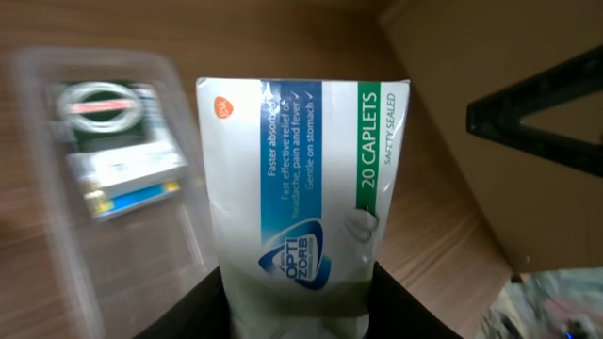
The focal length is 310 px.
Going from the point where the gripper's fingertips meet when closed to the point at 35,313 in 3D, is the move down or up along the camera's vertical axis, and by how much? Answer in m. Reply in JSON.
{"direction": "down", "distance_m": 0.095}

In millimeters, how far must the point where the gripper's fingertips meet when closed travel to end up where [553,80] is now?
130

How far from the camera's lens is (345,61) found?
71.8 centimetres

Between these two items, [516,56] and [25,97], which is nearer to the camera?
[25,97]

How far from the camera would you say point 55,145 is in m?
0.332

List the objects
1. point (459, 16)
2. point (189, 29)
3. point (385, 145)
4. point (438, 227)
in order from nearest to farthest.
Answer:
point (385, 145) → point (189, 29) → point (438, 227) → point (459, 16)

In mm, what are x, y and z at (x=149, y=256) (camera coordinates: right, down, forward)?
(-171, 97, 340)

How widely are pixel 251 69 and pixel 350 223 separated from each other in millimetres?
514

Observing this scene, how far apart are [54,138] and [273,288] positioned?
375 millimetres

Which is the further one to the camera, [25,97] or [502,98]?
[25,97]

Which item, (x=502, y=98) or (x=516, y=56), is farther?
(x=516, y=56)

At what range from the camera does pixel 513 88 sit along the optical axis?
0.135 metres

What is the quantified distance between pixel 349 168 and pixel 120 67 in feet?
1.465

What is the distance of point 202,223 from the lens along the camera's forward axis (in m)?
0.386

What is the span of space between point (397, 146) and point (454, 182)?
782 mm

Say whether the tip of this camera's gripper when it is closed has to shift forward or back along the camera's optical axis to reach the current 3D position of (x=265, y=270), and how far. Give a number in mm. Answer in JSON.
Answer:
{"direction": "back", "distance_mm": 19}

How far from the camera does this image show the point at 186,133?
1.393ft

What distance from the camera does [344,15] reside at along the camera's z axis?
80.8 cm

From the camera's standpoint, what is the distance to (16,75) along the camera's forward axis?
0.340 m

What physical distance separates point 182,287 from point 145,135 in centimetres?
17.5

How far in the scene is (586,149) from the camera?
117mm

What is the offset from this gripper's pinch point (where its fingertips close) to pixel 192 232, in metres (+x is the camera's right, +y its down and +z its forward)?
(-0.135, 0.043, 0.281)

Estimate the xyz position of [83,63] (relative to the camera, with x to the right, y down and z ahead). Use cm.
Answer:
(-27.9, -13.6, 38.5)

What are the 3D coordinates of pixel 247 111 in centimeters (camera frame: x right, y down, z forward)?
(-1.3, -1.3, 7.1)

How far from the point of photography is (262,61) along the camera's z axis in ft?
1.854

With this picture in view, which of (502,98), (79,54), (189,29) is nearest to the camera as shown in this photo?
(502,98)
